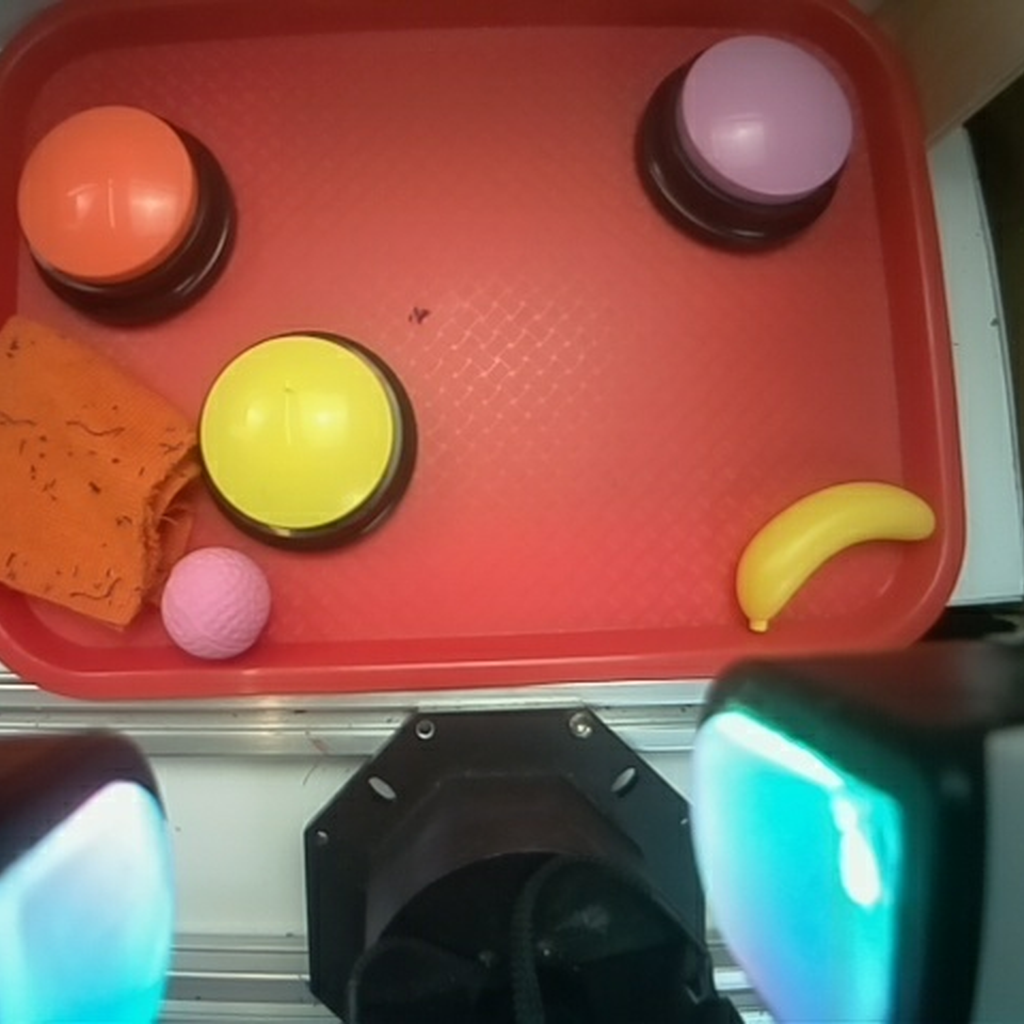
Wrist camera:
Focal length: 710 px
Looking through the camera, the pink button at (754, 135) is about 258 mm away.
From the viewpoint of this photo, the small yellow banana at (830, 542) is 264 mm away.
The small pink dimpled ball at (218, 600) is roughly 39 mm across.
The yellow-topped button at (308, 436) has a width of 79 mm.
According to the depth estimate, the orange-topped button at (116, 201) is 255 mm from the camera.
